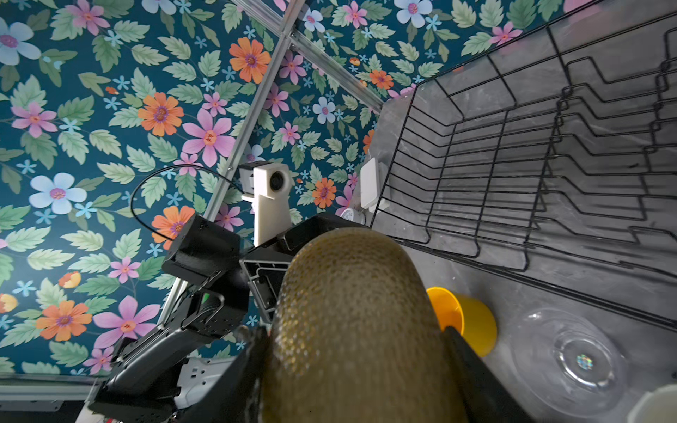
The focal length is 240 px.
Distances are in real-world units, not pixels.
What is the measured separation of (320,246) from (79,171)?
79.5cm

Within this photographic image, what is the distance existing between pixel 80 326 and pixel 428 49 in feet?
3.578

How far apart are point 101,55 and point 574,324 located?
1027 millimetres

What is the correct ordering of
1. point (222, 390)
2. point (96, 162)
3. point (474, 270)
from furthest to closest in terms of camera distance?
1. point (96, 162)
2. point (474, 270)
3. point (222, 390)

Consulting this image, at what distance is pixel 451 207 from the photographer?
0.489m

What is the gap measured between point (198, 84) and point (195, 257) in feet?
1.963

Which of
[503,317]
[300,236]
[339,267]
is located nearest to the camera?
[339,267]

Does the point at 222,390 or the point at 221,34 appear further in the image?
the point at 221,34

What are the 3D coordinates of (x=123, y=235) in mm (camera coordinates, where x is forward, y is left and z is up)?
(609, 594, -76)

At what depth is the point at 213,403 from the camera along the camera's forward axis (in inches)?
2.36

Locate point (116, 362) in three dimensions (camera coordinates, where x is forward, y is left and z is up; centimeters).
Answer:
(36.3, 36.4, -22.6)

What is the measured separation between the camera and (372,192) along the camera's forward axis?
645 mm

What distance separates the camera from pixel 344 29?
67.0cm

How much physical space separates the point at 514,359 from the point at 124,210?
2.870 feet

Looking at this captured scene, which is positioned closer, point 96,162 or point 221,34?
point 96,162

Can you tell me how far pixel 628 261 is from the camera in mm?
269

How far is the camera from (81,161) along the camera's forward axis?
0.564 m

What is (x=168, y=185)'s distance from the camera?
647 millimetres

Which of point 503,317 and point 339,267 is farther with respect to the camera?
point 503,317

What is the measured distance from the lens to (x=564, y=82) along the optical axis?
15.44 inches

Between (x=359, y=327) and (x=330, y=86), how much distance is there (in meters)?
0.904

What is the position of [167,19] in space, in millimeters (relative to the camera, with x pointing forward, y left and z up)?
(617, 489, 452)

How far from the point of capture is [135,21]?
589mm
